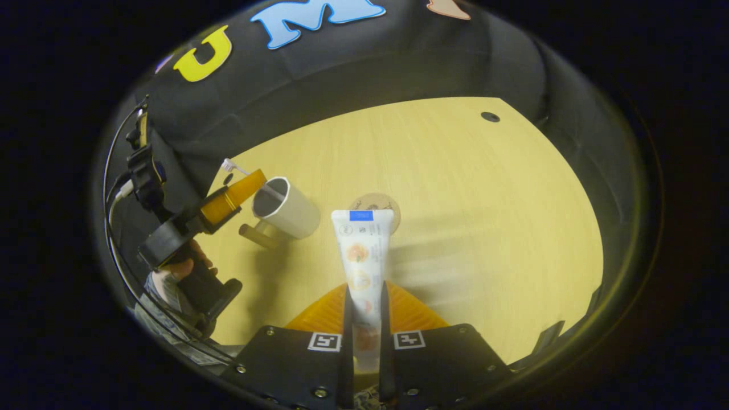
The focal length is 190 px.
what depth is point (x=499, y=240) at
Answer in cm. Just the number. 21.5
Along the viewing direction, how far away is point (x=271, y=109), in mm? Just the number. 456
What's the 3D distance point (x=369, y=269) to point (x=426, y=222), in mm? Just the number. 177
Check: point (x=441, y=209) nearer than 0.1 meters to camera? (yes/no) No
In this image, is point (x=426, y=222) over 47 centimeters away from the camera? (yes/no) No
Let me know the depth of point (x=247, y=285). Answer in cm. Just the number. 29.3
